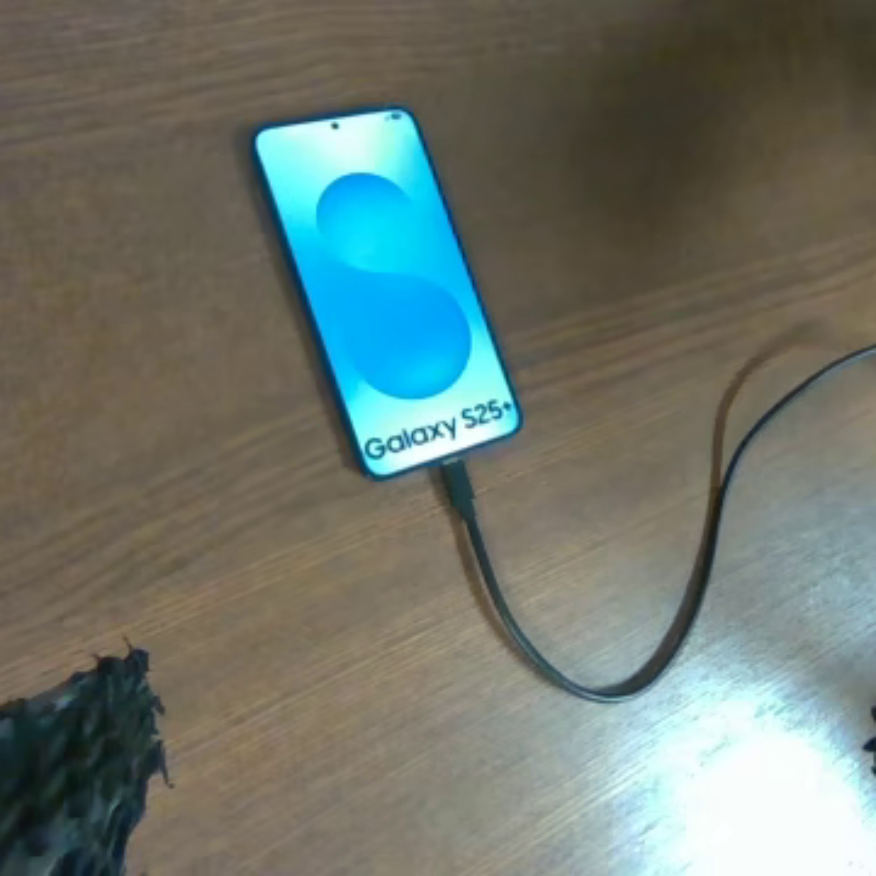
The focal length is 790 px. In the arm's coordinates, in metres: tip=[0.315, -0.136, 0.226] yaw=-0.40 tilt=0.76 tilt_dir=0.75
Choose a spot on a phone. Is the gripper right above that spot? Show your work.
Phone: at (414, 363)
Going straight down, the gripper lands at: (307, 648)
Offset right in the image ~ 0.036 m
Offset up in the image ~ 0.120 m
Image right, in the arm's axes = (cos(yaw), sin(yaw)) = (cos(-0.40), sin(-0.40)) = (0.921, -0.389)
Image up, in the arm's axes = (-sin(yaw), cos(yaw)) = (0.389, 0.921)
Move = offset right * image right + offset up * image up = 0.036 * (0.921, -0.389) + 0.120 * (0.389, 0.921) = (0.080, 0.097) m
New position = tip + move = (0.315, -0.136) + (0.080, 0.097) = (0.395, -0.039) m
Length of the move = sqrt(0.080**2 + 0.097**2) = 0.126 m
Lined up (within 0.02 m)? 0.126 >= 0.02, so no
